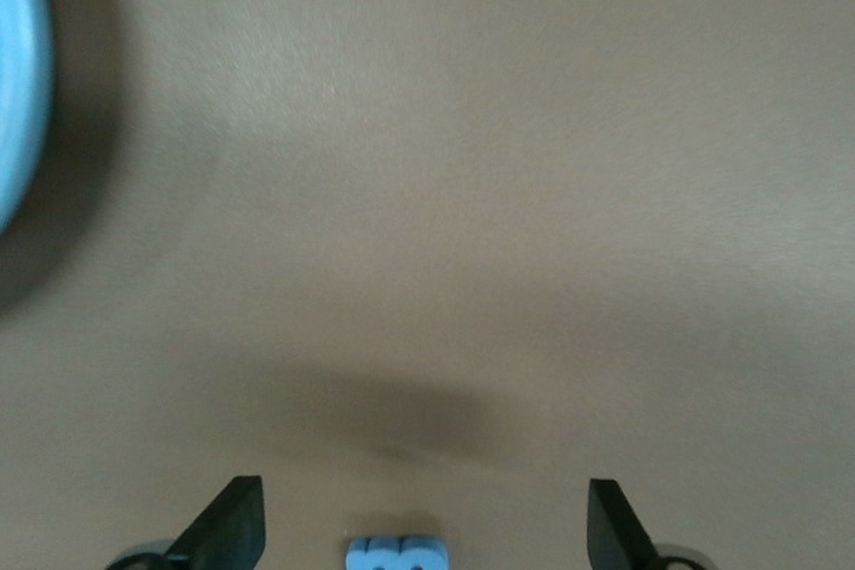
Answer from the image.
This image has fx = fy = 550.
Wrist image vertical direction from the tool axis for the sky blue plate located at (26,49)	up
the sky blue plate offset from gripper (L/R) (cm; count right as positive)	-10.8
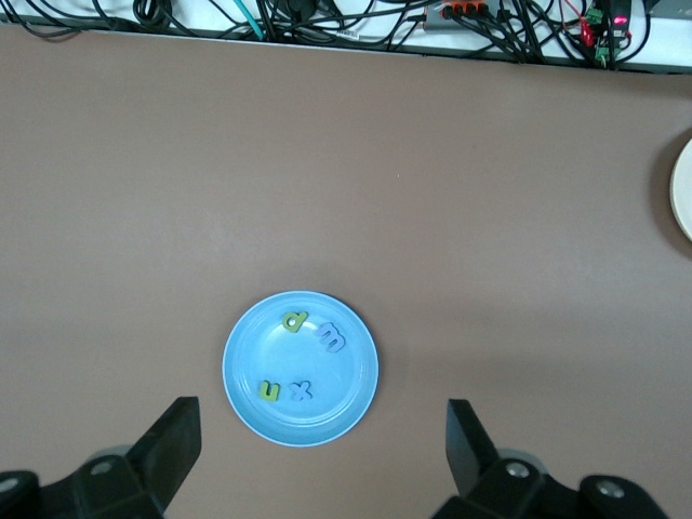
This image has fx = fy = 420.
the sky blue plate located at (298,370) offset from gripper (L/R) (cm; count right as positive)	-5.7
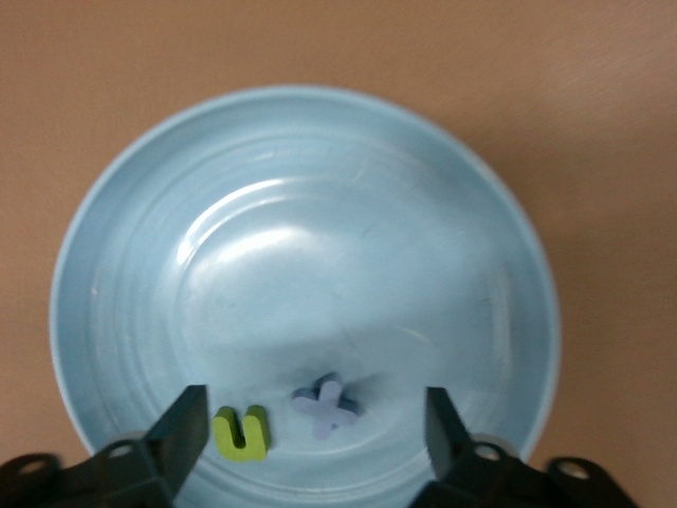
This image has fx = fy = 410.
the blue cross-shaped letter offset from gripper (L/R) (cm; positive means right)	0.2
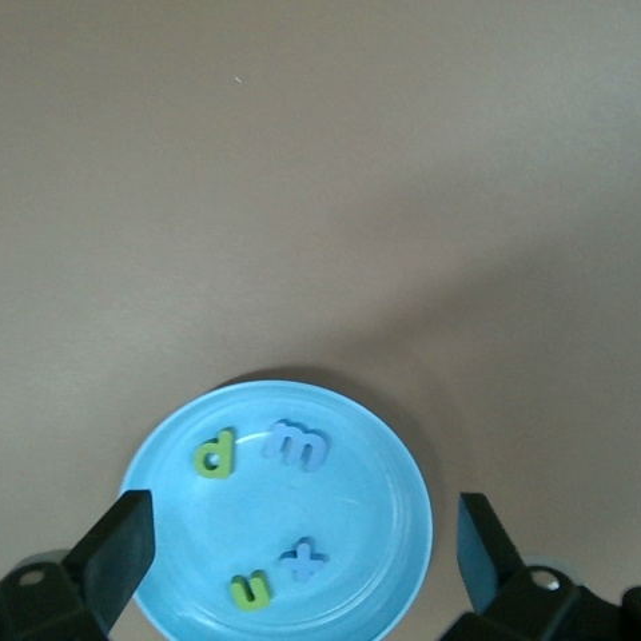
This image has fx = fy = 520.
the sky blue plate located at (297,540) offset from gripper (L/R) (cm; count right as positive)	-1.8
